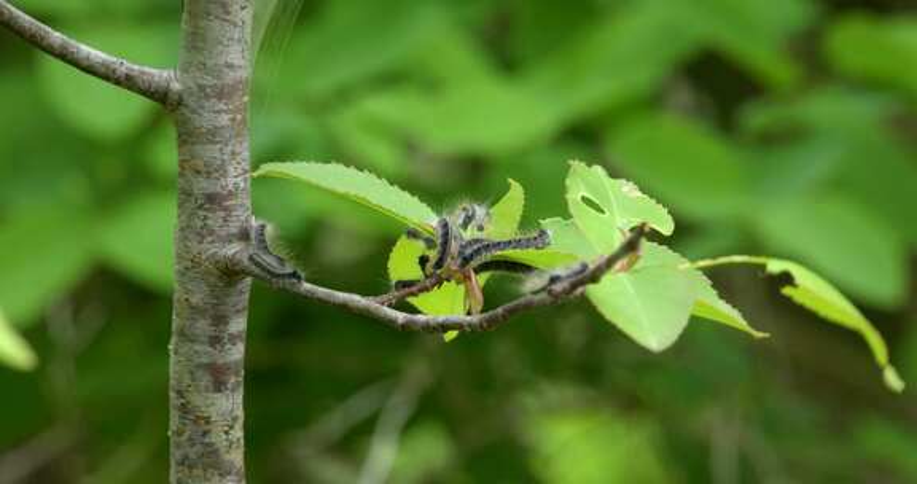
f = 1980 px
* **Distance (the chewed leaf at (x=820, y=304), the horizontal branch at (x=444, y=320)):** 12 cm
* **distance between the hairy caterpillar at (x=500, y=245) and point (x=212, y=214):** 8 cm
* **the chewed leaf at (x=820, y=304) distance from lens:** 57 cm
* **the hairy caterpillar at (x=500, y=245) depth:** 55 cm
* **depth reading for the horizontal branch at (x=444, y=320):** 53 cm
